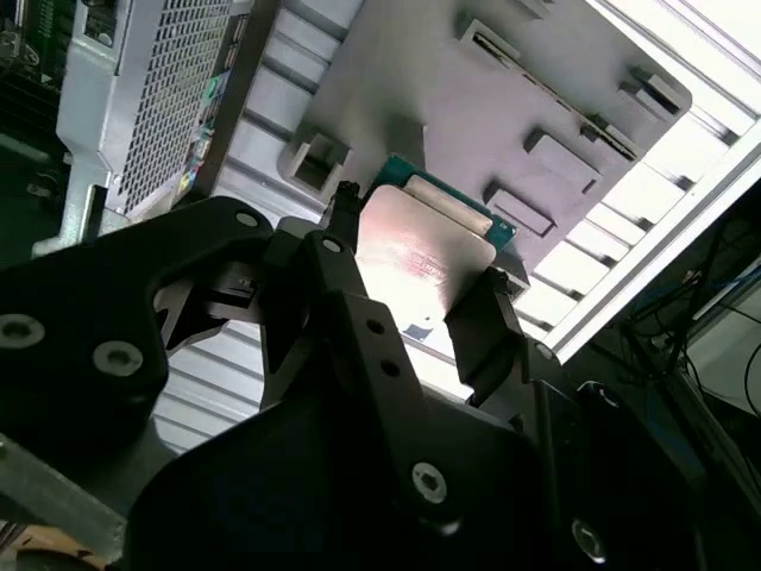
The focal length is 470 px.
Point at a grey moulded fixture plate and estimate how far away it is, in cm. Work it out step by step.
Position in the image: (529, 100)
Endpoints: (345, 42), (611, 187)
Size in pixels = sqrt((611 - 345)^2 + (187 - 42)^2) = 303 px
Actual size: about 21.7 cm
Depth = focal length * actual size / size in pixels = 470 * 21.7 / 303 = 33.7 cm
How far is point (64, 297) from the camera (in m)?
0.07
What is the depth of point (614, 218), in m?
0.37
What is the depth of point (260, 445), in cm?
6.5
